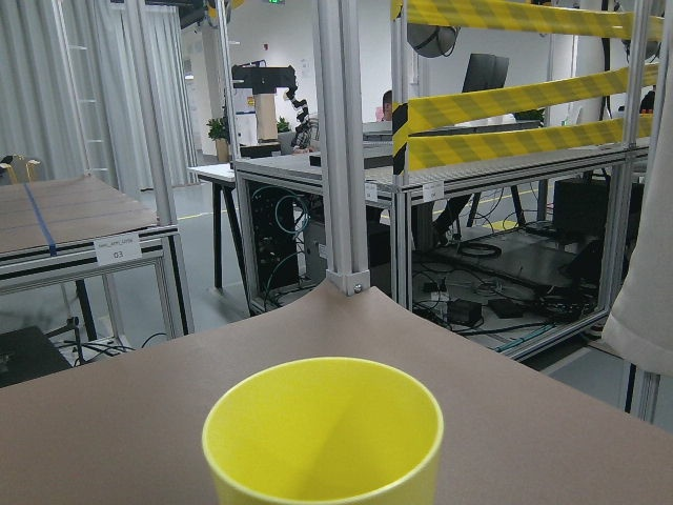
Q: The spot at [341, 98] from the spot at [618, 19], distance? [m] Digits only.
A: 1.757
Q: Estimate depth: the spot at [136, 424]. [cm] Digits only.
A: 33.7
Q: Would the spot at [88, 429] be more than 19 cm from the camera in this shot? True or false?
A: True.
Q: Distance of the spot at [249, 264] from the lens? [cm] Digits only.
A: 251.2
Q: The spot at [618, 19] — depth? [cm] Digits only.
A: 175.8
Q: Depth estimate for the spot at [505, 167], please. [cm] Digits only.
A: 152.9
